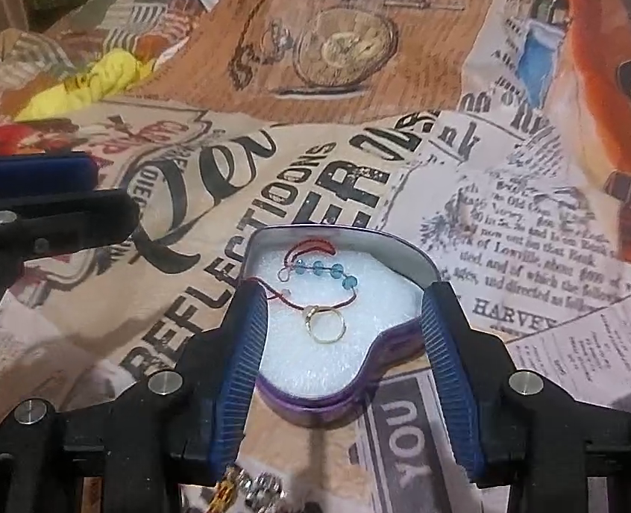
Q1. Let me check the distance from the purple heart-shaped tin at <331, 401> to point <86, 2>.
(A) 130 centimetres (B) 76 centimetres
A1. A

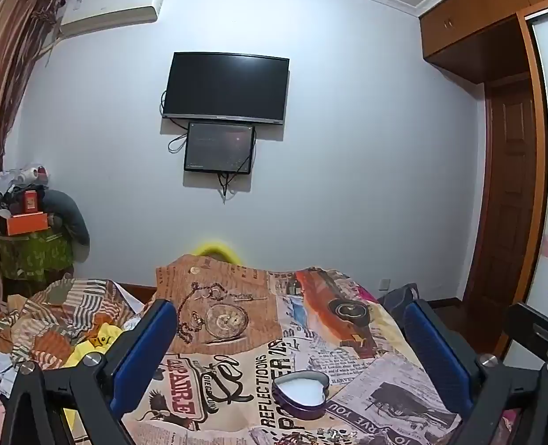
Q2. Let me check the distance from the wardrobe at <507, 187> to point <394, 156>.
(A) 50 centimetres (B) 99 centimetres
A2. B

